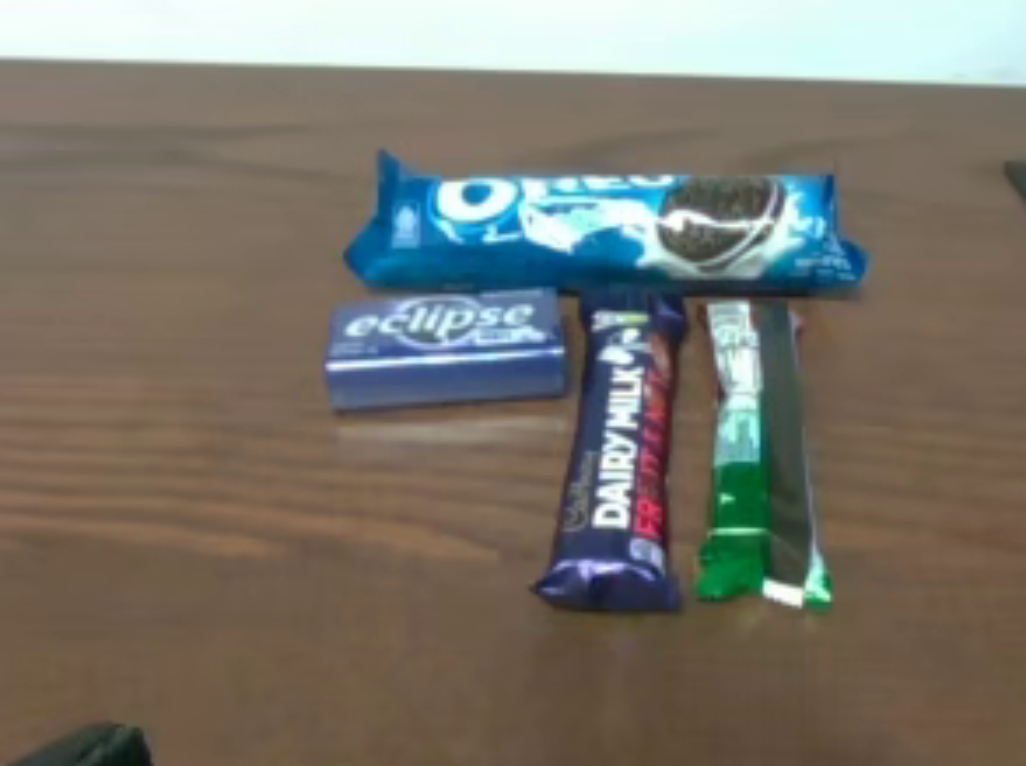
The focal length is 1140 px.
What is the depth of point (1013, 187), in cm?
52.5
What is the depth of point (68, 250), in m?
0.460
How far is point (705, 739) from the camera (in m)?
0.286
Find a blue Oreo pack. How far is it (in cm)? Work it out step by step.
Location: (723, 232)
Endpoints: (370, 221), (853, 244)
Size in the image = sqrt((853 - 370)^2 + (244 - 221)^2) = 484 px
Actual size ≈ 17.7 cm
Depth = focal length * actual size / size in the image = 1140 * 17.7 / 484 = 41.7 cm
